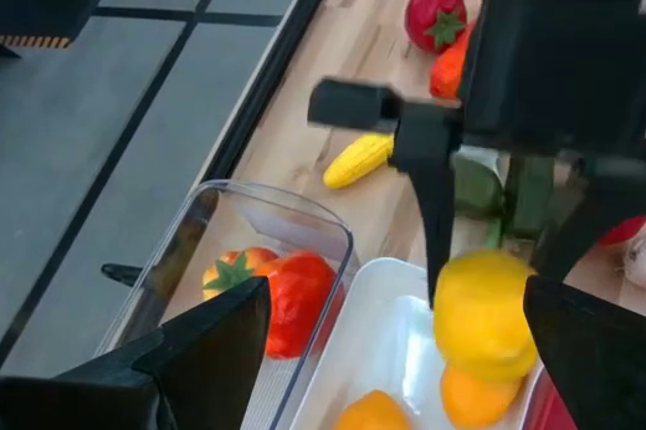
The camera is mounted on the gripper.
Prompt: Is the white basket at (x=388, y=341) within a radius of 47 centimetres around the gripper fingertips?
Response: yes

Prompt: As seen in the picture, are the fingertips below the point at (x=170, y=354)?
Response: no

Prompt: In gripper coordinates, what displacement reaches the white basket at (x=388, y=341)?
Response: 1.3 centimetres right; 15.4 centimetres down; 19.4 centimetres forward

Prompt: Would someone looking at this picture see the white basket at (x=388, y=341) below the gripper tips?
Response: yes

